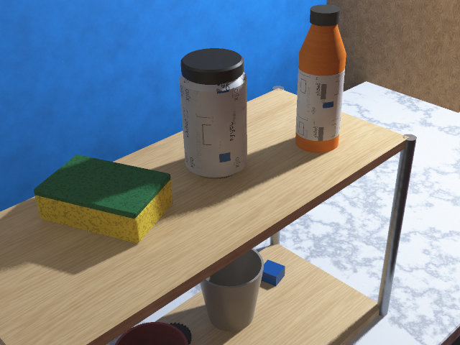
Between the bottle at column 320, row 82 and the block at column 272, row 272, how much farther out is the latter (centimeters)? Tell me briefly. It's 24.6 cm farther away.
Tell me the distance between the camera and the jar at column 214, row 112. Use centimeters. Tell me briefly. It's about 56.0 cm away.
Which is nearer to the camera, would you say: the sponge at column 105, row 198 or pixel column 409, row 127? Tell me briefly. The sponge at column 105, row 198 is in front.
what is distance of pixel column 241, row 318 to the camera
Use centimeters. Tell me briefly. About 76.7 cm from the camera.
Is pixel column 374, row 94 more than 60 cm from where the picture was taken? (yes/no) yes
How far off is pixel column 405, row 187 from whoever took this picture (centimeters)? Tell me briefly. Estimated at 70.1 cm.
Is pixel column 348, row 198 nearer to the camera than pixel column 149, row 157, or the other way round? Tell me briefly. It looks like pixel column 149, row 157 is nearer.
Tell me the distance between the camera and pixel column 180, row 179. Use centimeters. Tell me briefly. It's 60.8 cm away.
